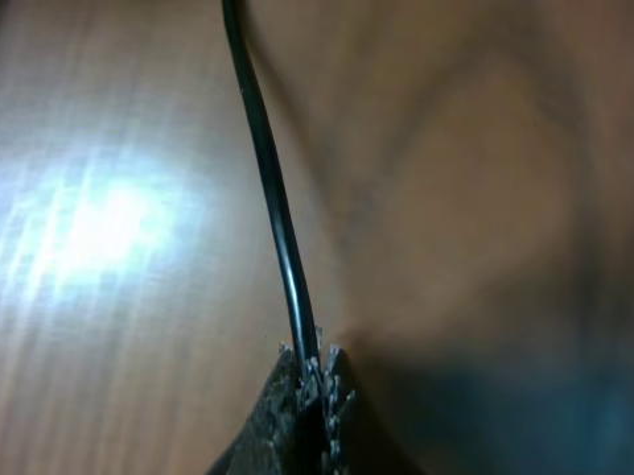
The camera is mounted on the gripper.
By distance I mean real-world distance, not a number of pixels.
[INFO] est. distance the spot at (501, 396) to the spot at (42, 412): 5 inches.
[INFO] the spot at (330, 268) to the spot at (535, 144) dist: 3 inches.
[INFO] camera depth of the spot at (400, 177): 5 inches.
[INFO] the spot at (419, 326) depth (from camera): 5 inches.
